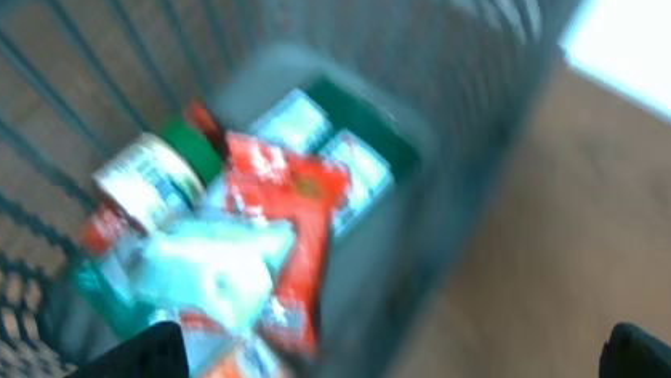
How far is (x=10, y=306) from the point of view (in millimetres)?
415

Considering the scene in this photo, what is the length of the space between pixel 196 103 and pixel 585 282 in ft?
1.377

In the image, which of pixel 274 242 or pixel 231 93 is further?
pixel 231 93

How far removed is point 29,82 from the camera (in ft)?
1.136

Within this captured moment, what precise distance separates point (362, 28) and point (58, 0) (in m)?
0.256

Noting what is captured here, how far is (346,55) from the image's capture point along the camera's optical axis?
536 mm

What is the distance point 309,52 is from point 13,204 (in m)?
0.304

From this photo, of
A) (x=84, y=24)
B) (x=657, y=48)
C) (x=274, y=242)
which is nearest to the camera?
(x=84, y=24)

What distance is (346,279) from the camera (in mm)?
462

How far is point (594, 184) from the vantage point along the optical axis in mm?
539

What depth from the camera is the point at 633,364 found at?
79mm

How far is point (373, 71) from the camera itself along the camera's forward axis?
528 millimetres

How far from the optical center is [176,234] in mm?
439

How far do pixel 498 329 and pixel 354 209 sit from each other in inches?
6.97

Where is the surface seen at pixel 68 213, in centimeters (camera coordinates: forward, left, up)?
(43.8, 21.1, -1.9)

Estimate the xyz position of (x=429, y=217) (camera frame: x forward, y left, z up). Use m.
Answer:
(0.487, -0.090, -0.026)

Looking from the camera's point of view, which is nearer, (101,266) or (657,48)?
(101,266)

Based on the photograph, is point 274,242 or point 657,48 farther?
point 657,48

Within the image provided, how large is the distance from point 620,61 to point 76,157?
552 millimetres

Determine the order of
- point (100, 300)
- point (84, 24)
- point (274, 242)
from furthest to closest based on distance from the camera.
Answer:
point (100, 300) → point (274, 242) → point (84, 24)

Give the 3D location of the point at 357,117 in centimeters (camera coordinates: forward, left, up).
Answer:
(52.1, -2.4, 7.2)

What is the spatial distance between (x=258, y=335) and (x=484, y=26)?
301 mm

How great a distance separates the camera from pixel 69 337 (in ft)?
1.473
